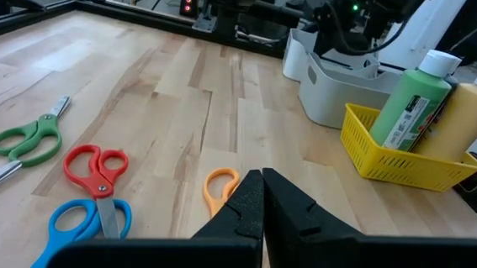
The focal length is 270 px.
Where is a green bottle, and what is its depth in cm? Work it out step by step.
Pixel: (421, 89)
Edges: (388, 147), (443, 53)
Span in the image = sqrt((443 - 388)^2 + (147 - 53)^2) = 109 px
Real span: about 11.5 cm
Distance = focal length * real span / span in the image = 270 * 11.5 / 109 = 28.5 cm
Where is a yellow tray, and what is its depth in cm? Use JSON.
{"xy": [382, 164], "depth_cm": 33.0}
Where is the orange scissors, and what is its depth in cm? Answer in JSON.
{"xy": [227, 170], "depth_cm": 29.3}
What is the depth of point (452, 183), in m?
0.347
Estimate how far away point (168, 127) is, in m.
0.345
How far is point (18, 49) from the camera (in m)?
0.427
